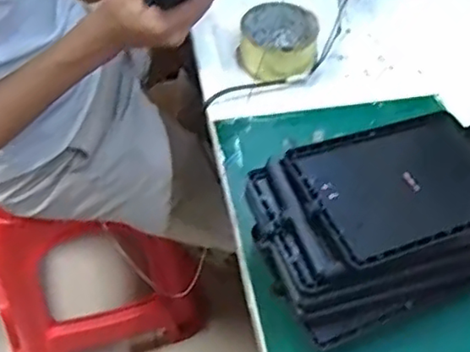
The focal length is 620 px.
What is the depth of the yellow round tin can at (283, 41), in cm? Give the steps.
Opposite edges: (239, 41), (317, 41)
True span ≈ 8.5 cm
Span in pixels = 317 - 239 = 78 px
Depth = focal length · true span / span in pixels = 620 · 8.5 / 78 = 67.6 cm
